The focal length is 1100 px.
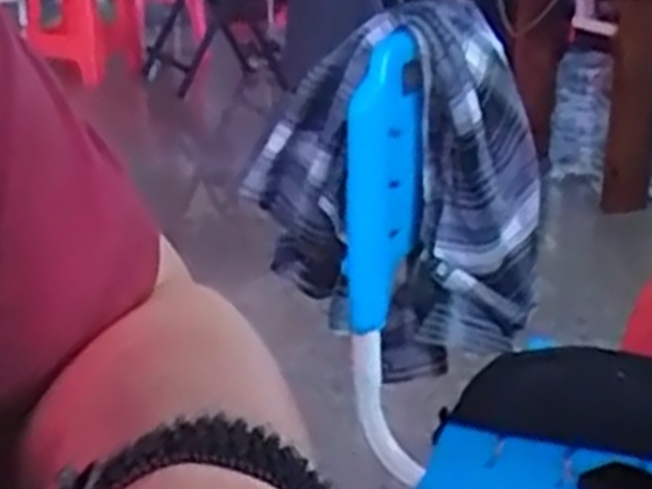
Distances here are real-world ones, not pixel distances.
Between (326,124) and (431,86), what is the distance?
119 millimetres

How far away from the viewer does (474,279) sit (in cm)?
116.3

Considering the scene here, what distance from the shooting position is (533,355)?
1.313 meters

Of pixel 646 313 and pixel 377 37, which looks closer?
pixel 377 37

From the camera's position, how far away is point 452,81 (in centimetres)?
114.0

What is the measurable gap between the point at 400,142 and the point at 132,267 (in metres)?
0.834

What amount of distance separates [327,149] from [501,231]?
0.206m

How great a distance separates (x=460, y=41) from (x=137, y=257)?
88.1 centimetres

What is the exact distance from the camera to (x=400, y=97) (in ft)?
3.595

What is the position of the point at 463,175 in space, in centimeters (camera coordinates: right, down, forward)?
(14.5, -7.3, 115.4)

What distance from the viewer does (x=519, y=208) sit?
1185 mm

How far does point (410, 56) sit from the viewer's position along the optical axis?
1123mm

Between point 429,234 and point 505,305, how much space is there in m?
0.117

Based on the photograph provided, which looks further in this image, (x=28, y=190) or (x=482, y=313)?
(x=482, y=313)

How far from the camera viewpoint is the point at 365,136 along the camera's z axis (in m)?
1.000

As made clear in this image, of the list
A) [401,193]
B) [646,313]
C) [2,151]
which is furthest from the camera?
[646,313]

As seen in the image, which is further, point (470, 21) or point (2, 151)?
point (470, 21)

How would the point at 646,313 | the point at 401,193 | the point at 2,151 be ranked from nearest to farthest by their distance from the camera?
the point at 2,151 → the point at 401,193 → the point at 646,313

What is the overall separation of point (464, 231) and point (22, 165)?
91.8cm

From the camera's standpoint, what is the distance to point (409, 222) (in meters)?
1.156

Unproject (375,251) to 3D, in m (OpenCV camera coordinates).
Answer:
(0.047, 0.007, 1.031)

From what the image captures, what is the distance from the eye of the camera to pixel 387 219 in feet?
3.498

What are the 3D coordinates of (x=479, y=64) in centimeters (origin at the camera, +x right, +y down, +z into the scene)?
(16.0, -18.7, 113.2)
